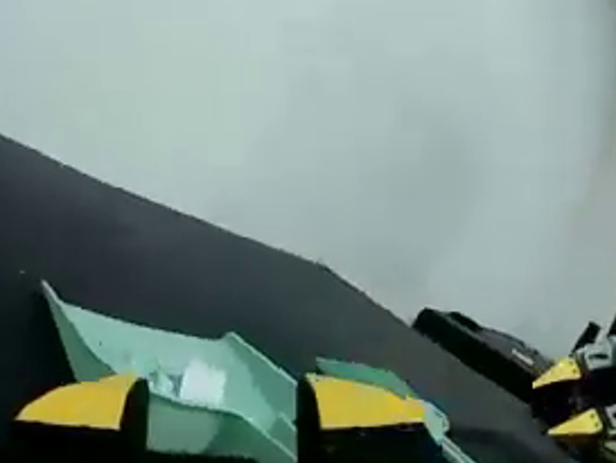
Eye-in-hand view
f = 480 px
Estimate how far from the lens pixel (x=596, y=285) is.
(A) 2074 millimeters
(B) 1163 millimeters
(A)
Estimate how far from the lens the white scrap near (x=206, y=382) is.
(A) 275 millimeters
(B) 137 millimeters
(A)
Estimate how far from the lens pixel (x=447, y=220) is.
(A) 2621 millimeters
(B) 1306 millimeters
(B)
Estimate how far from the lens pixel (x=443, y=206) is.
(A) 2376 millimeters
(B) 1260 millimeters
(B)
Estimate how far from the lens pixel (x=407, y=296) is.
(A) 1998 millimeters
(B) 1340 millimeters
(B)
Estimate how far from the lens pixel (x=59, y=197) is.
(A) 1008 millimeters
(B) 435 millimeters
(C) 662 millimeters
(B)
